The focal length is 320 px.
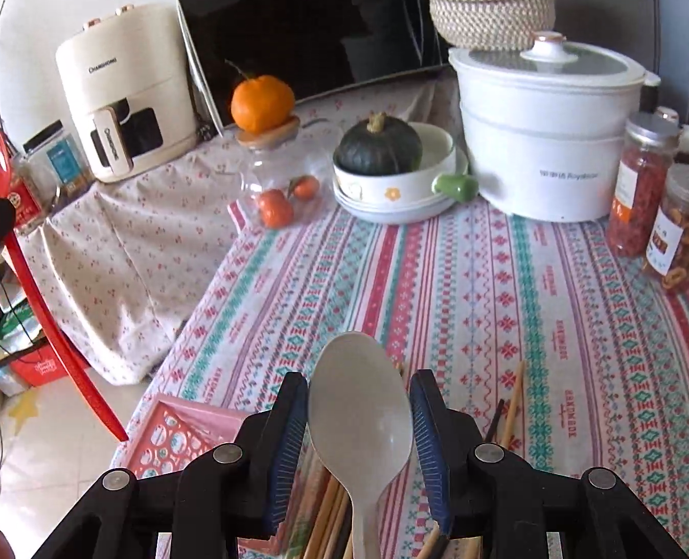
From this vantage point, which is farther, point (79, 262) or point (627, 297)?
point (79, 262)

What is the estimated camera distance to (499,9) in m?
0.313

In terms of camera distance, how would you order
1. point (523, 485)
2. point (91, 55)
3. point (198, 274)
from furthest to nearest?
1. point (198, 274)
2. point (91, 55)
3. point (523, 485)

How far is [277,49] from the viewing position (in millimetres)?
489

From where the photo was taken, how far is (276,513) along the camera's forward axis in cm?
6.7

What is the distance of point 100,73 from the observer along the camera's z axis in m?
0.459

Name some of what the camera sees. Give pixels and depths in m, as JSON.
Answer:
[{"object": "white spoon", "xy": [360, 410], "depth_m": 0.114}, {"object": "white pot", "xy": [544, 140], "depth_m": 0.318}, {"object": "green squash", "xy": [378, 145], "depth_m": 0.414}, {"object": "striped patterned cloth", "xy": [513, 293], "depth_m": 0.340}]

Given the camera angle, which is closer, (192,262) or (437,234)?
(437,234)

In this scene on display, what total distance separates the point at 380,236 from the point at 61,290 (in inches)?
25.75

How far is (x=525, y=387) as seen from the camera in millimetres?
270

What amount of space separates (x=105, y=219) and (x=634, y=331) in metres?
0.799

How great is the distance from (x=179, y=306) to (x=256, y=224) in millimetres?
281

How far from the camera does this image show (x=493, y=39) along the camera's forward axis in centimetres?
35.1

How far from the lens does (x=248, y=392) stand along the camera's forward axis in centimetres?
33.0

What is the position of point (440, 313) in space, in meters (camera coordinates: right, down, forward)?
(0.089, 0.032, 0.346)

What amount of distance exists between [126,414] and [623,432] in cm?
89.4

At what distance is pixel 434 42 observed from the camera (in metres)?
0.533

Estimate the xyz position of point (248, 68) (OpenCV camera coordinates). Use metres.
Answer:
(-0.147, -0.315, 0.493)
